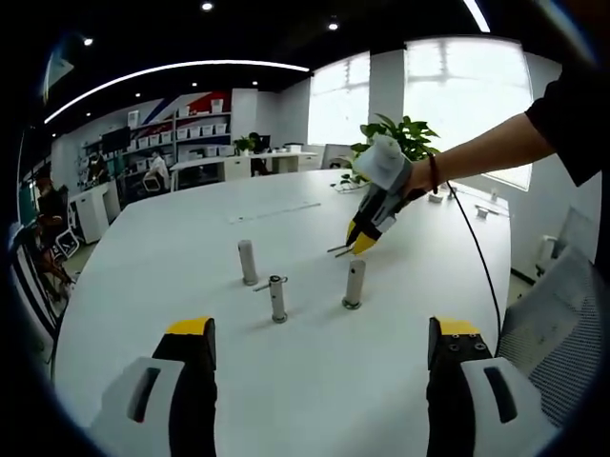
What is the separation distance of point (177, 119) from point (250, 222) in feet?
17.011

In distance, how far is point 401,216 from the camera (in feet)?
1.891

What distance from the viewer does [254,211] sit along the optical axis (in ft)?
1.830

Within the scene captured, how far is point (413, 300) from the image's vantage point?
256 mm

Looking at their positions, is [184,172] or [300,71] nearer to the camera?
[184,172]

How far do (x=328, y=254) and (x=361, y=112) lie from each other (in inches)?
133.76

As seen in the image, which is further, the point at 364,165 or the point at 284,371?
the point at 364,165

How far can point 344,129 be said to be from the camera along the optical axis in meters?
3.369

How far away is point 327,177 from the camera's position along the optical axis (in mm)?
1107

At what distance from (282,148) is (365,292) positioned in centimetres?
423.5

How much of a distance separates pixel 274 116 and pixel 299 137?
1.426m

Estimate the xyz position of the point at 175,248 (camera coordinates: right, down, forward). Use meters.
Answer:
(-0.303, 0.034, 0.353)

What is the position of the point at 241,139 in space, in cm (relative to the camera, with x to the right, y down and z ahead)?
(-131.9, -160.8, 306.0)

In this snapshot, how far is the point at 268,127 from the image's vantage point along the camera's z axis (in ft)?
16.608

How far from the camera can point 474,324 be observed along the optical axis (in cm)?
19.8

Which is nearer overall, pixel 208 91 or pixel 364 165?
pixel 364 165

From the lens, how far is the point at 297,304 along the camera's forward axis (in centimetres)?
25.2
